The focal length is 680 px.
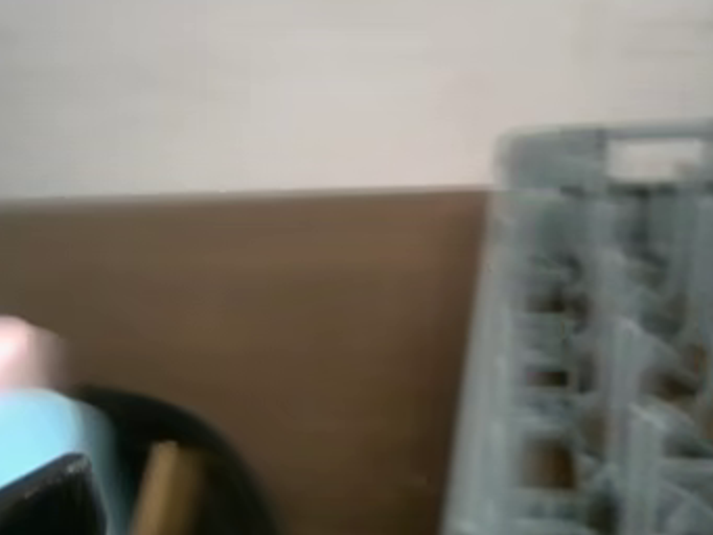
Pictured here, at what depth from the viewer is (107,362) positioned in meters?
0.464

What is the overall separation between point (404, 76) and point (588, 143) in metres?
0.207

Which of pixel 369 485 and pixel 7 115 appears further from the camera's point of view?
pixel 7 115

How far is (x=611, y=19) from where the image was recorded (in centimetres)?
51.9

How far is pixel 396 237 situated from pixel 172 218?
9.04 inches

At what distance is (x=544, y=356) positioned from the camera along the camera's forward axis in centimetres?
37.2

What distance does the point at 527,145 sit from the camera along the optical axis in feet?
1.431

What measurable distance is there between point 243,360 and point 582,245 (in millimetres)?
239

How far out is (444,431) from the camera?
35.5 cm

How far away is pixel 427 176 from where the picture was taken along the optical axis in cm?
62.9

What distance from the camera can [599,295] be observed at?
1.202 feet

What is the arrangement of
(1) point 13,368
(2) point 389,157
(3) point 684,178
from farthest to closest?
(2) point 389,157 → (3) point 684,178 → (1) point 13,368

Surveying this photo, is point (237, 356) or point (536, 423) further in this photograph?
point (237, 356)

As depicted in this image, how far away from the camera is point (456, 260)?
1.677ft

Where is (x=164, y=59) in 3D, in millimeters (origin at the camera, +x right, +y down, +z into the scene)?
(-175, -192, 636)

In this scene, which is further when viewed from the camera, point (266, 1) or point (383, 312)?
point (266, 1)

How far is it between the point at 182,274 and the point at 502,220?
310mm

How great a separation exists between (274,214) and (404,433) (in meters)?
0.321

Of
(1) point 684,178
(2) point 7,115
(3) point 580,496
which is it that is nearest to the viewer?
(3) point 580,496

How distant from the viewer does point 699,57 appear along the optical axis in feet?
1.689

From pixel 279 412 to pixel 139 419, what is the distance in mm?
74

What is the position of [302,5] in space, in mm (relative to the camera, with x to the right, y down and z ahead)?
(-45, -224, 578)

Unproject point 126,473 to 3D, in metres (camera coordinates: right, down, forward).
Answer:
(-0.116, 0.105, 0.360)
